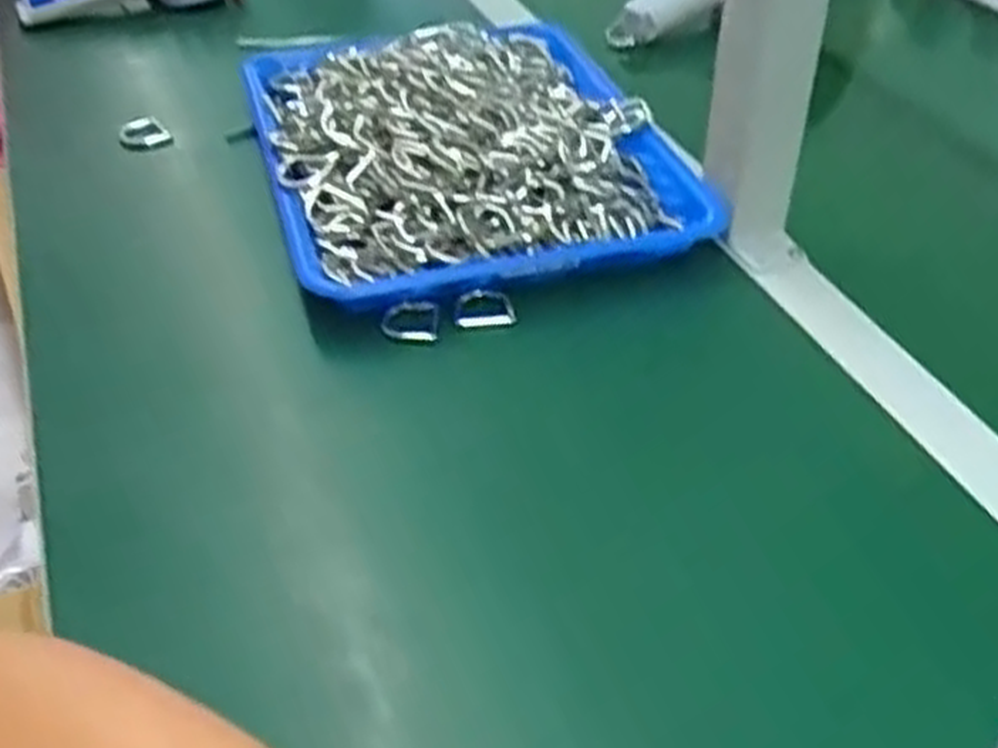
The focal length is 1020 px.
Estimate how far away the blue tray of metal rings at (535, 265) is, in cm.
66.8
